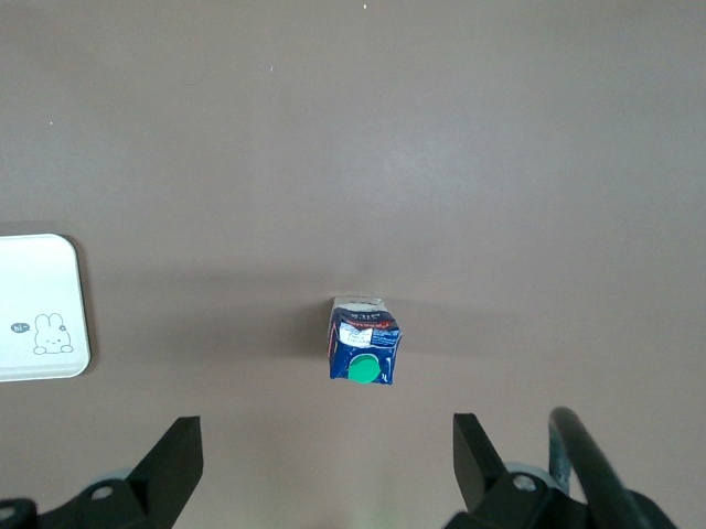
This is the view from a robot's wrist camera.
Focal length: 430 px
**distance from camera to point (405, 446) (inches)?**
27.2 in

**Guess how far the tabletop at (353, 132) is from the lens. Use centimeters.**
61.8 cm

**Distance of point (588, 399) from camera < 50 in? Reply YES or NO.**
YES

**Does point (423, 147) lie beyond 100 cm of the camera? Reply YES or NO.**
NO

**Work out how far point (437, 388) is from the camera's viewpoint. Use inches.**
26.6 in

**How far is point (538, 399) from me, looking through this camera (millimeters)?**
682 mm

